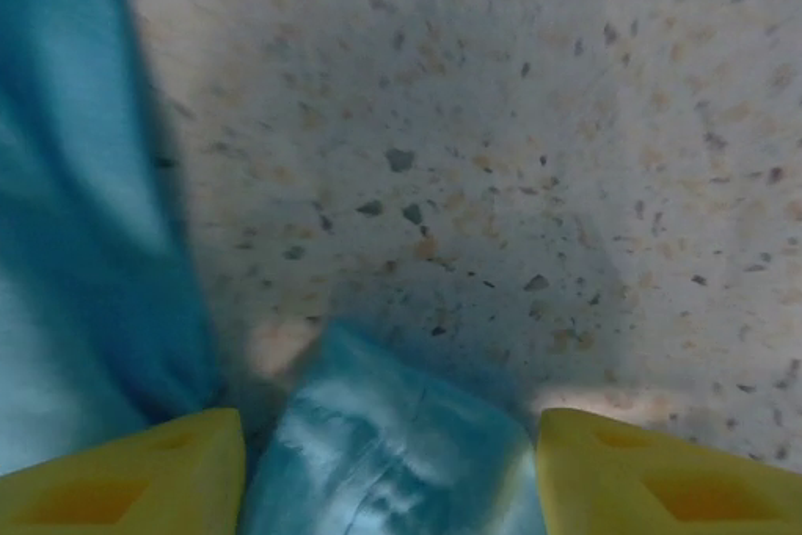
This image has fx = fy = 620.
Operator: Describe the move, relative to the hand, that would put the fingertips at the blue cloth near (390,477). Use centimeters.
Robot: right 0.0 centimetres, down 0.3 centimetres, back 0.5 centimetres
